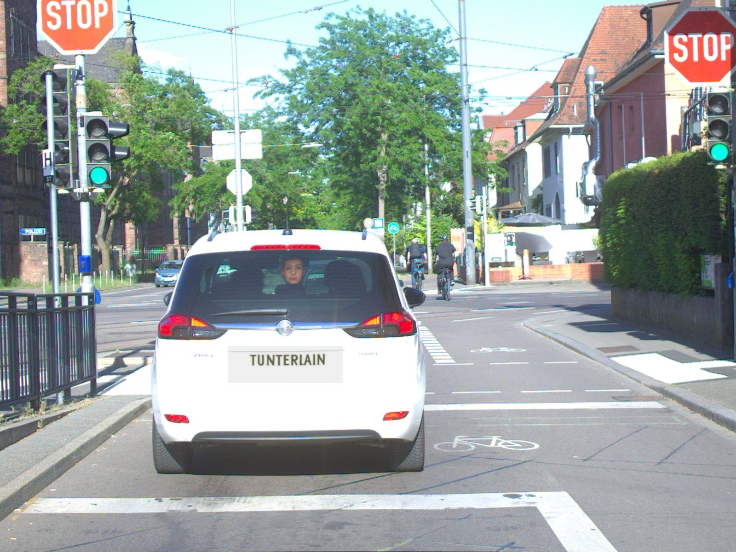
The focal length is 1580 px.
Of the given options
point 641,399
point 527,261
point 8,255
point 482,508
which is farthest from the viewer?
point 8,255

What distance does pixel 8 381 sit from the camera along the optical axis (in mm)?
11540

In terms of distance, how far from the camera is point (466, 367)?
19.6 metres

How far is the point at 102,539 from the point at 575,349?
14973mm

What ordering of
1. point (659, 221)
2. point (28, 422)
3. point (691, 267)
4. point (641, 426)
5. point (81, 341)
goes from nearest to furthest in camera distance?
point (28, 422)
point (641, 426)
point (81, 341)
point (691, 267)
point (659, 221)

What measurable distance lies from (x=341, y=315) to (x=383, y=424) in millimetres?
716

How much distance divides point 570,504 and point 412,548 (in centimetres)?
159

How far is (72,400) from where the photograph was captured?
1433 centimetres

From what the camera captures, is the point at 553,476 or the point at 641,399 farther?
the point at 641,399

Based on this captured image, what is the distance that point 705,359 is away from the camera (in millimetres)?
19013

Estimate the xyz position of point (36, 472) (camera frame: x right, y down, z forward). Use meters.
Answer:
(-2.14, 1.26, 10.15)

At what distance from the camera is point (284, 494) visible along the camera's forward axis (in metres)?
9.82

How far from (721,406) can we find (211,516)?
633 centimetres

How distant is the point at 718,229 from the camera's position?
2037cm

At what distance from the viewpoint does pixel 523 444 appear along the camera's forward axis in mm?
12195

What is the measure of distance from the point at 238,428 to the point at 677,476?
9.99ft

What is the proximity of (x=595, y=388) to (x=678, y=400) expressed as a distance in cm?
141

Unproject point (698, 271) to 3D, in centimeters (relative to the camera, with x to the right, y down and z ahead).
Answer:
(458, -6, 2188)

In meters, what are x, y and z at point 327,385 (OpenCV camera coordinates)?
(-0.25, 0.66, 9.61)

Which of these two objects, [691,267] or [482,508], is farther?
[691,267]

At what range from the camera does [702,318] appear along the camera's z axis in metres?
22.1

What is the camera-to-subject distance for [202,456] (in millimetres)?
10277

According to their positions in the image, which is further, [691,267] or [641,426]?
[691,267]
